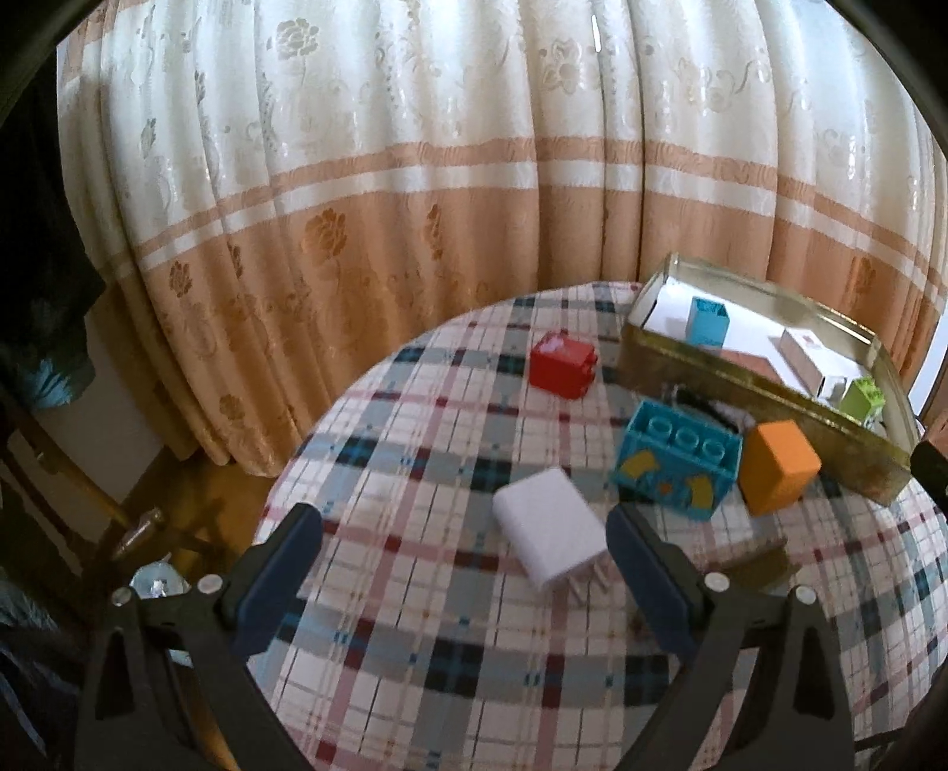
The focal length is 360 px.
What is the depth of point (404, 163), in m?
0.362
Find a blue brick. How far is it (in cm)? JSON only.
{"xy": [676, 459], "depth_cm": 15.2}
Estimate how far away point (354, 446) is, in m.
0.219
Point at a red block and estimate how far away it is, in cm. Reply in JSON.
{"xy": [561, 362], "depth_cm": 23.7}
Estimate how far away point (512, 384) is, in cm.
26.2
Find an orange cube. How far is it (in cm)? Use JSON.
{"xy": [768, 477], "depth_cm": 14.4}
